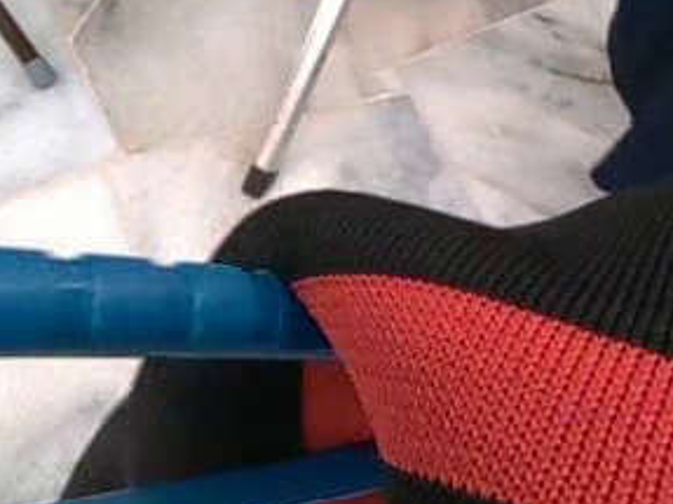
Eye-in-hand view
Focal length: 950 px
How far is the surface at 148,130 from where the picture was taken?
108.1 centimetres.
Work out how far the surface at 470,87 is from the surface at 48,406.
60.6 centimetres.
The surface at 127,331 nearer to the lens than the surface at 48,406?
Yes.
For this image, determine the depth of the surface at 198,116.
109.8 centimetres.
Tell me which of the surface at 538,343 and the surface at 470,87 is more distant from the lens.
The surface at 470,87.
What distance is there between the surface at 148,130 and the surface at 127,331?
101.3 centimetres.
